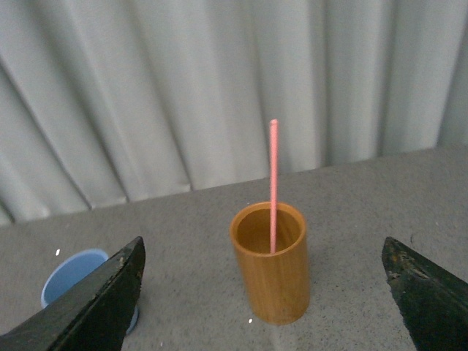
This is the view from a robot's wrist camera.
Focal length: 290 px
the cup at (275, 277) separation from fingertips: 21.6 cm
the salmon-pink chopstick sideways distance from gripper: 3.4 cm right
TCP to the salmon-pink chopstick along tool axis: 22.8 cm
